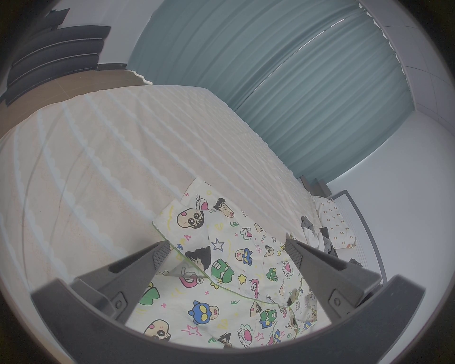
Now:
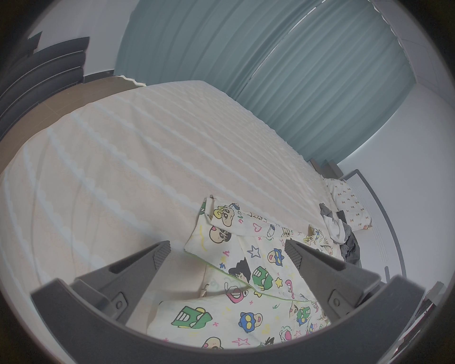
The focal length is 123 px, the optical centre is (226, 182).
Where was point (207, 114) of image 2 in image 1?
[203, 118]
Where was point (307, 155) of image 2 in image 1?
[298, 171]
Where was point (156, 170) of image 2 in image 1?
[146, 153]
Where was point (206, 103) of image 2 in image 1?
[204, 109]
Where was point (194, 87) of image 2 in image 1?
[196, 93]
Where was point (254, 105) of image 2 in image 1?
[252, 118]
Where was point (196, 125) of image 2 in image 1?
[190, 125]
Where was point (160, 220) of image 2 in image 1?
[140, 192]
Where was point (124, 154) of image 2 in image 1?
[123, 136]
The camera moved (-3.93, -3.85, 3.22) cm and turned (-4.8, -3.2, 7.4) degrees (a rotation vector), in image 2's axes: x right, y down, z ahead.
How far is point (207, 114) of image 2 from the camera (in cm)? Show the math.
In image 1: (203, 118)
Lens distortion: too large to triangulate
Estimated depth ~ 47.1 cm
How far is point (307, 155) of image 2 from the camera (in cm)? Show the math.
In image 1: (298, 171)
Lens distortion: too large to triangulate
Estimated depth ~ 146.1 cm
